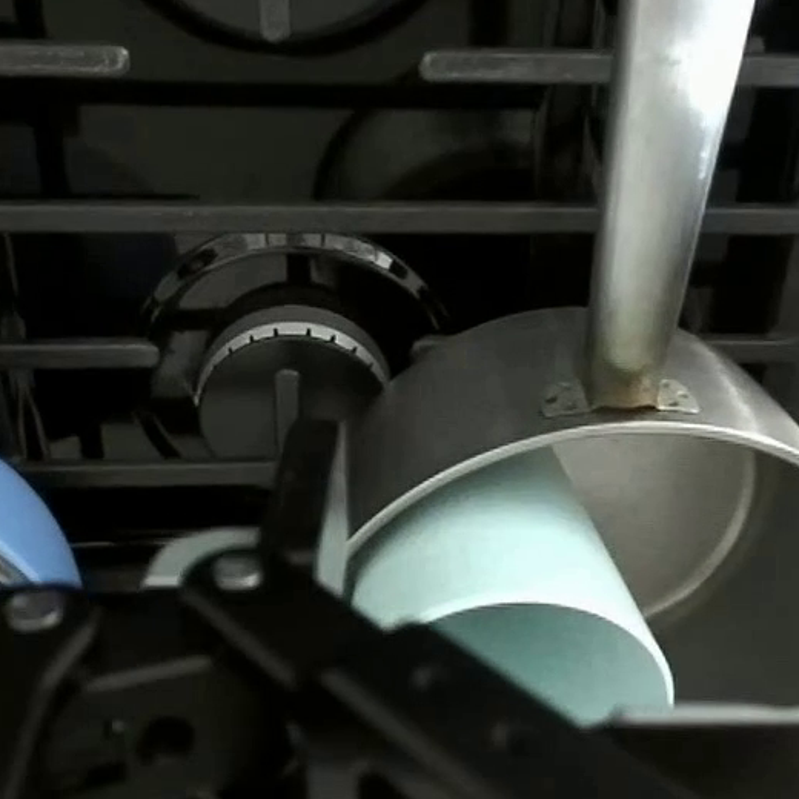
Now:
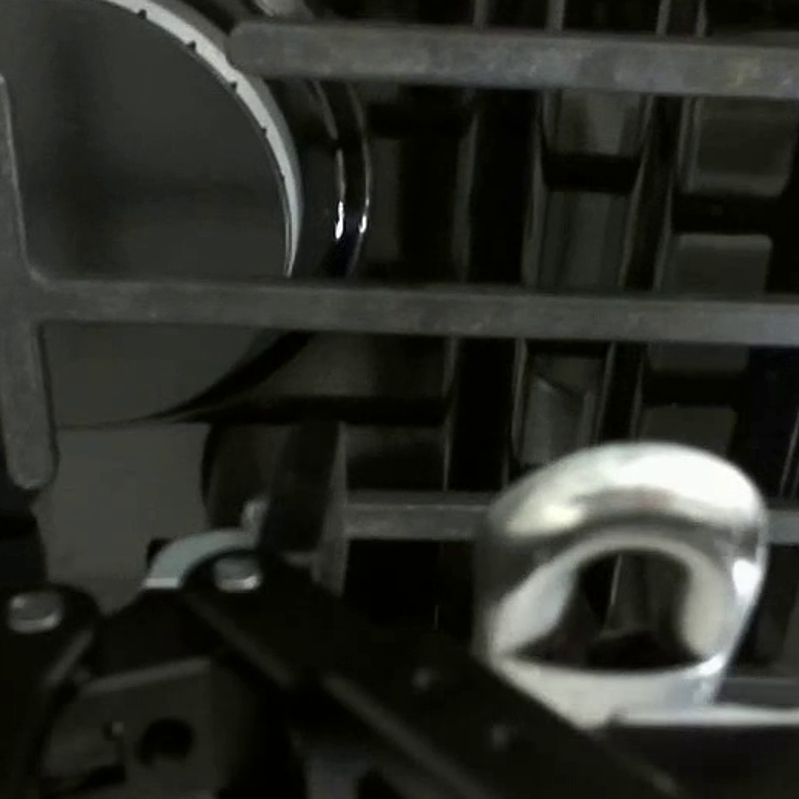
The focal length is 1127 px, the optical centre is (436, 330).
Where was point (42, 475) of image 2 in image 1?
[285, 29]
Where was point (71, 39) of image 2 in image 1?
out of view
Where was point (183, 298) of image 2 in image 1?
out of view
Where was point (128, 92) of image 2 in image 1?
out of view
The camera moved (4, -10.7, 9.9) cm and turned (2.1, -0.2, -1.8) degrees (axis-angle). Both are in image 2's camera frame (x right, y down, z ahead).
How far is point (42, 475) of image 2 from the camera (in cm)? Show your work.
Same point in image 1: (285, 29)
Lens distortion: small
With the camera's turn undone = (285, 29) rotated by (-2.1, 0.2, 1.8) degrees = (299, 68)
Disparity in y = 68 - 475 = -407 px
Pixels from centre = 68 - 330 = -262 px
Depth = (focal length · move down - pixels from centre · move ahead) / disparity = (1127 · (-10.7) - (-262) · 9.9) / (-407) = (-12058.9 - (-2593.8)) / (-407) = -9465.1 / (-407) = 23.3 cm
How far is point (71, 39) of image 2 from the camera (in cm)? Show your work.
Same point in image 1: out of view, so can't triangulate
Depth by eye ≈ 22.6 cm
